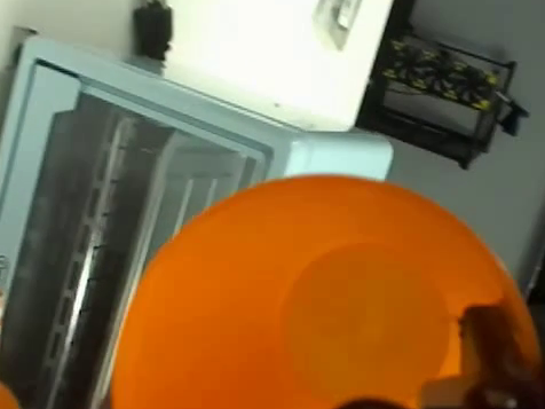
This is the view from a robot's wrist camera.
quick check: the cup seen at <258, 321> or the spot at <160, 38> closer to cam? the cup seen at <258, 321>
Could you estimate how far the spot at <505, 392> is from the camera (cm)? 12.5 cm
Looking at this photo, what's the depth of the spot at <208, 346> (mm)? 178 mm
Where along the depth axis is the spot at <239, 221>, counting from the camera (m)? 0.179 m
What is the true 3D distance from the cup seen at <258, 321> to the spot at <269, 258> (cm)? 1.4 cm
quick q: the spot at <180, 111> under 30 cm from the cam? no
